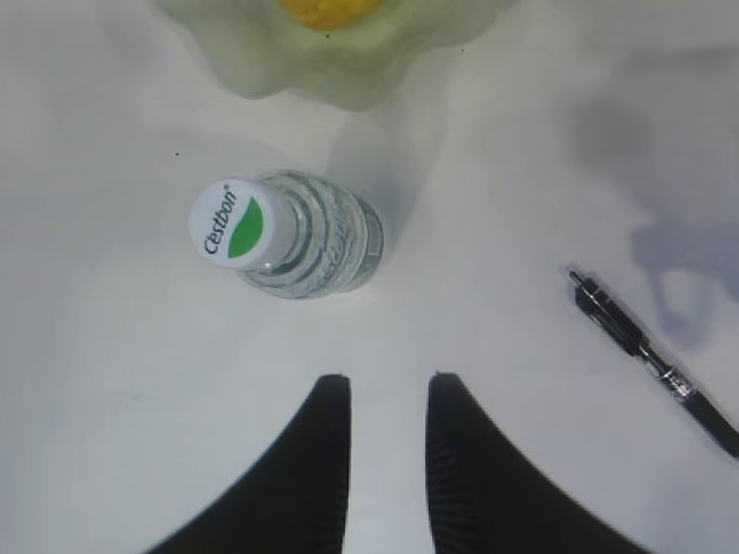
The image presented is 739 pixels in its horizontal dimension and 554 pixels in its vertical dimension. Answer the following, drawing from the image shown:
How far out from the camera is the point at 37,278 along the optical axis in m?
0.419

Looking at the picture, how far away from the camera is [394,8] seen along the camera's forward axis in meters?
0.365

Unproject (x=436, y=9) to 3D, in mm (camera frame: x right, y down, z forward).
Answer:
(40, -161, 360)

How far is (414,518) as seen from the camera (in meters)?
0.373

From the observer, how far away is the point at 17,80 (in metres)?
0.419

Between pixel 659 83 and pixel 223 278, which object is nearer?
pixel 659 83

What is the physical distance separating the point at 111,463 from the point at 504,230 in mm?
298

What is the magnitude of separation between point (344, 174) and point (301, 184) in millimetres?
132

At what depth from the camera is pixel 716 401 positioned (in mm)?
339

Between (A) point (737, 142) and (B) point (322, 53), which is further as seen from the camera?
(B) point (322, 53)

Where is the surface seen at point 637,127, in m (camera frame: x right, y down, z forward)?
(0.153, -0.085, 0.344)

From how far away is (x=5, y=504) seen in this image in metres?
0.427

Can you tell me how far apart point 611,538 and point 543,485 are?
0.013 meters

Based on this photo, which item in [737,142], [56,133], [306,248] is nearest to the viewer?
[306,248]

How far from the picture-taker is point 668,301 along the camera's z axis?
343 millimetres

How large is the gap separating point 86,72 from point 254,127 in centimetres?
12.5

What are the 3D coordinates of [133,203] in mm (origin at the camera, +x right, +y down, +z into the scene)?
(-156, -49, 404)

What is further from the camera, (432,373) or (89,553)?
(89,553)

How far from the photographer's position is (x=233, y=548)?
6.6 cm

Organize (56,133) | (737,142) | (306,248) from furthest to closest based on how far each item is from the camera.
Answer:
(56,133) > (737,142) > (306,248)

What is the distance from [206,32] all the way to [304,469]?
0.312 meters

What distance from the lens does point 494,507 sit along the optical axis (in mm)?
75

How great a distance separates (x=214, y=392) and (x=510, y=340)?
7.50 inches
